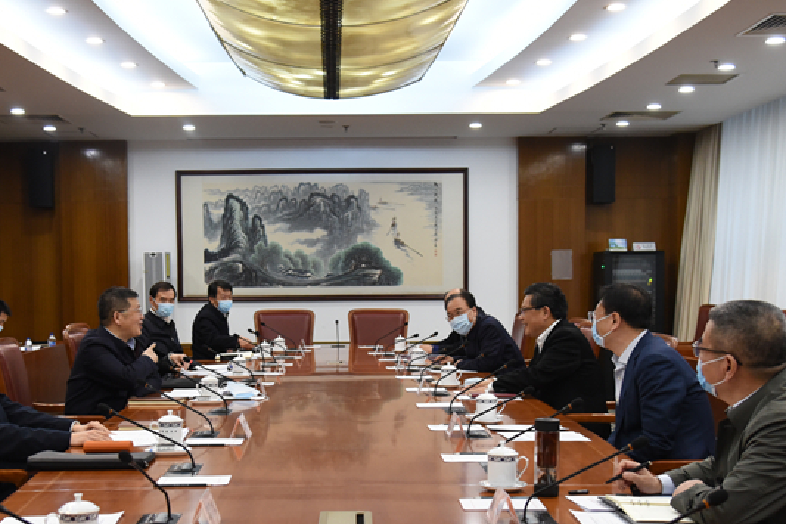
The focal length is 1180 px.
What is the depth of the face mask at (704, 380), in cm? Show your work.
Endpoints: (719, 358), (716, 397)
Real size ≈ 9.5 cm
Size in the image = √((719 − 716)² + (397 − 358)²) = 39 px
Distance from the camera = focal length × real size / size in the image = 1180 × 9.5 / 39 = 287.4 cm
